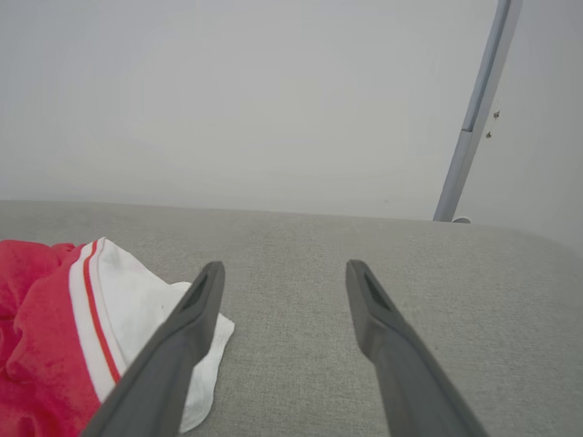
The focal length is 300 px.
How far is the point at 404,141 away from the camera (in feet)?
1.82

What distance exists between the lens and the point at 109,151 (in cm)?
57.5

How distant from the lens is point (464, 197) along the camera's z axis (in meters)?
0.64

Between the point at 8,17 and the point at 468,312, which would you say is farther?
the point at 8,17

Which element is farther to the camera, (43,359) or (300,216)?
(300,216)

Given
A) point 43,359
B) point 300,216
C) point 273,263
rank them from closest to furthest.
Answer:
point 43,359
point 273,263
point 300,216

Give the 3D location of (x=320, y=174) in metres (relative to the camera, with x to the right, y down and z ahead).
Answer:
(0.056, -0.086, 0.589)

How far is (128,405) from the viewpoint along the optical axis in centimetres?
5.5

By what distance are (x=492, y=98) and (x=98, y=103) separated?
2.320ft

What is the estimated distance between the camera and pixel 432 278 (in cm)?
32.1

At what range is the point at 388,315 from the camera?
0.270 feet

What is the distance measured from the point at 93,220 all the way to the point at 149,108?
0.24 m

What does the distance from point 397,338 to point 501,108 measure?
0.62 meters

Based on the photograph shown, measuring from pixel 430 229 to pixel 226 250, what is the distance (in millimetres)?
279

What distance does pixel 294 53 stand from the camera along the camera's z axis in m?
0.48

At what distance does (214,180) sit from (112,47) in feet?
0.93

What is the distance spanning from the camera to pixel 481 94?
1.739 feet

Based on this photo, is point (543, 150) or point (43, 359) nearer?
point (43, 359)

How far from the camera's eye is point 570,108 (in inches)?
21.17

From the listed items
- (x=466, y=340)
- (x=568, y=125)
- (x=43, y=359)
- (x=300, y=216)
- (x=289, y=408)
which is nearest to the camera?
(x=43, y=359)

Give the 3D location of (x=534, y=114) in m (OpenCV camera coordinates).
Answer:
(0.439, -0.189, 0.545)

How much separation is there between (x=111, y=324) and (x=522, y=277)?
1.310ft

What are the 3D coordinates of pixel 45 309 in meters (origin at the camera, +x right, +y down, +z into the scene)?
(-0.144, 0.054, 0.167)
